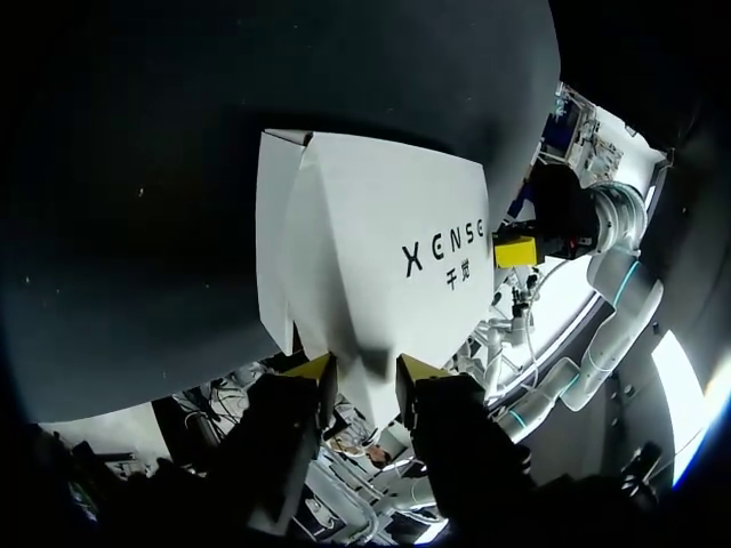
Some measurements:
(1) please estimate depth for pixel x=240, y=338
(in m) A rough figure will do.
Solution: 0.18m.
(2) From this vantage point, how far off is pixel x=187, y=226 in m? A rough figure will do.
Solution: 0.10m.
(3) Okay, pixel x=557, y=295 versus pixel x=241, y=280: which one's closer to the camera?
Solution: Pixel x=241, y=280.
(4) dist pixel x=240, y=338 to pixel x=241, y=280 in m? A rough figure will do.
Solution: 0.06m.
(5) How much distance separates the camera from pixel x=551, y=301 in m? A rough figure will do.
Solution: 3.45m.
(6) I'd like the distance from the camera to pixel x=382, y=281. (in m) A rough figure will do.
Solution: 0.12m.
(7) From this vantage point, how far off is pixel x=388, y=359 in m? A rough figure will do.
Solution: 0.13m.
(8) What's the as-the-crow-flies distance from pixel x=551, y=301 to pixel x=388, y=359 in m? A rough figure will do.
Solution: 4.75m.
